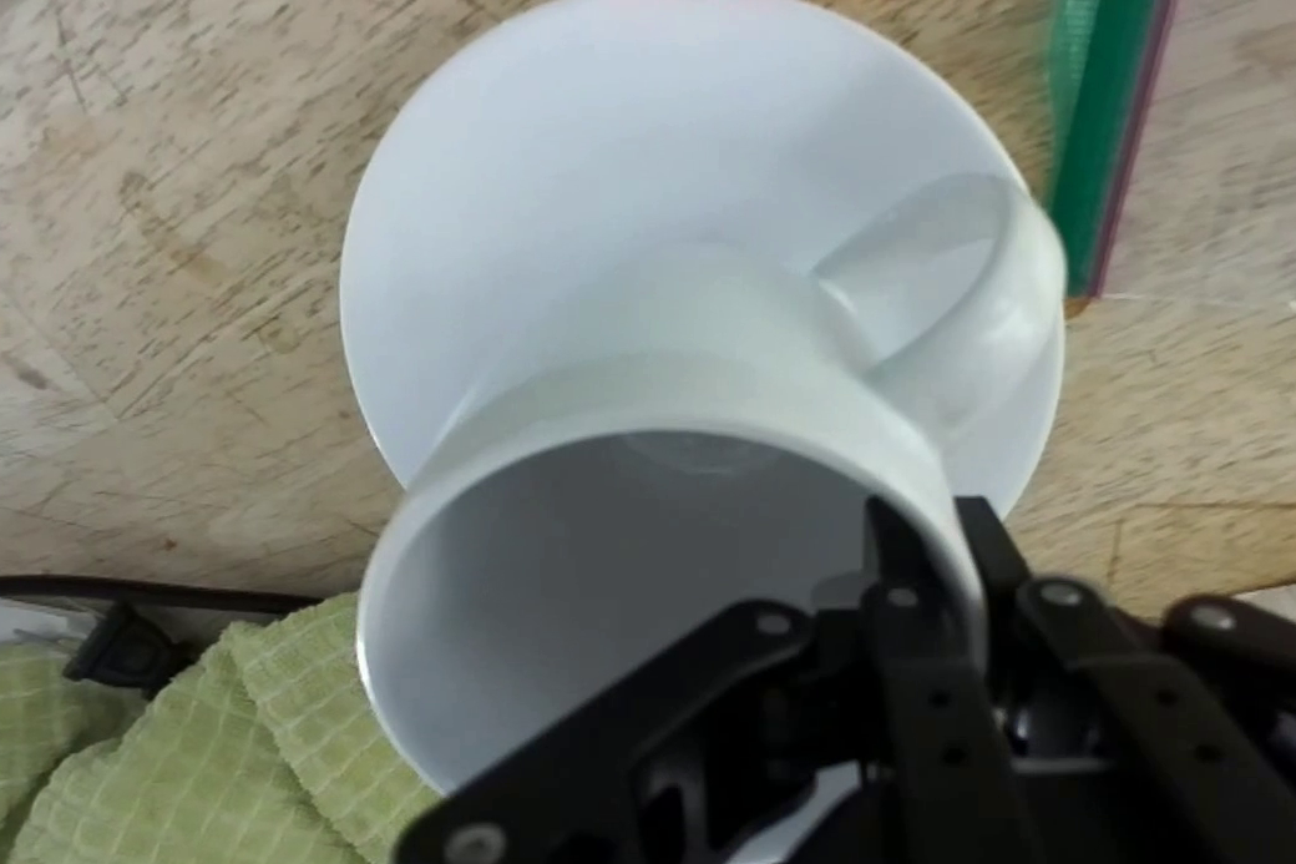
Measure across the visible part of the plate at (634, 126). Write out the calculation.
Real size: about 13.7 cm
Edges: (340, 311), (887, 41)
Apparent size = sqrt((887 - 340)^2 + (311 - 41)^2) = 610 px
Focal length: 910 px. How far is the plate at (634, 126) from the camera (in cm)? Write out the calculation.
Distance = focal length * real size / apparent size = 910 * 13.7 / 610 = 20.4 cm
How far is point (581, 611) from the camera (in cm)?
19.5
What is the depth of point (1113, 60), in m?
0.192
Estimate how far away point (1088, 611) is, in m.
0.124
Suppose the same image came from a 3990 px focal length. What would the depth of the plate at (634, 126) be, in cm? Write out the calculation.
Distance = focal length * real size / apparent size = 3990 * 13.7 / 610 = 89.6 cm
